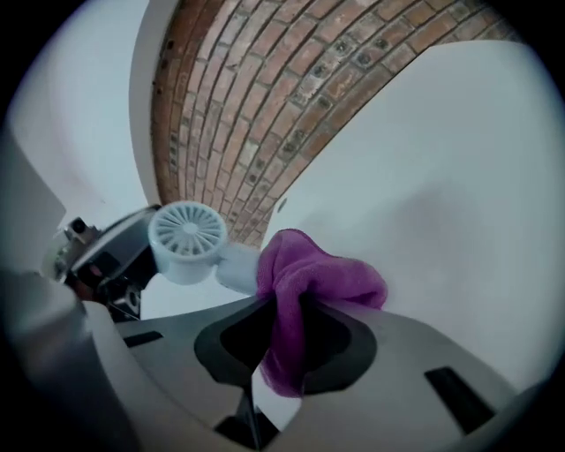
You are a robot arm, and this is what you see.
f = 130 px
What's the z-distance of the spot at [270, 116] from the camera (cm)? about 33.7 cm
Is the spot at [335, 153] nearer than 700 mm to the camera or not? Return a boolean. true
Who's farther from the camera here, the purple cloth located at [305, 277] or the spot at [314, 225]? the spot at [314, 225]
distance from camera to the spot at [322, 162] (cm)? about 34.7 cm
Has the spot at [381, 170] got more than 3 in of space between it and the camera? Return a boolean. true
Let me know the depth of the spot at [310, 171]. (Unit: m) about 0.403 m
